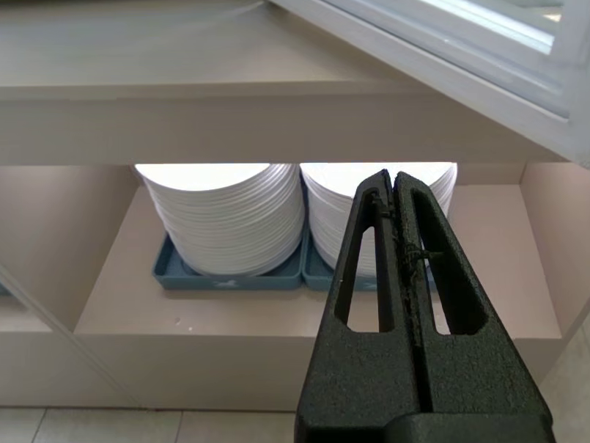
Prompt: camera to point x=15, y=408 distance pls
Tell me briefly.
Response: The depth of point x=15, y=408 is 122.5 centimetres.

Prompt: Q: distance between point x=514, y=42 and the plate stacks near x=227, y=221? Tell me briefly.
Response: The segment joining point x=514, y=42 and the plate stacks near x=227, y=221 has a length of 54.2 centimetres.

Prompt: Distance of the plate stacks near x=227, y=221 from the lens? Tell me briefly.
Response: The plate stacks near x=227, y=221 lies at roughly 75.2 centimetres from the camera.

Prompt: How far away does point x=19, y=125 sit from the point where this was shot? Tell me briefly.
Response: The camera is separated from point x=19, y=125 by 48.6 centimetres.

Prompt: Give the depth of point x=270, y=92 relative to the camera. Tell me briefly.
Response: The estimated depth of point x=270, y=92 from the camera is 41.4 centimetres.

